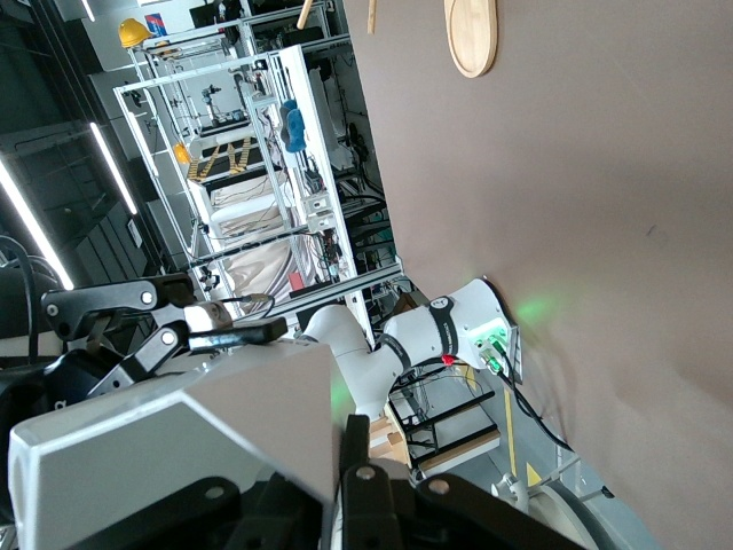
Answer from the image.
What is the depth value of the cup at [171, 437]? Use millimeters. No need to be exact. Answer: 148 mm from the camera.
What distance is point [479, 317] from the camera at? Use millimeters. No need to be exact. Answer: I'd estimate 966 mm.
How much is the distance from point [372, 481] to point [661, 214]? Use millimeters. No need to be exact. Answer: Just about 523 mm.
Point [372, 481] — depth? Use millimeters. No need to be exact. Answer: Approximately 113 mm.
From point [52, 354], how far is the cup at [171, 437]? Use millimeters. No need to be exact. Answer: The distance is about 129 mm.
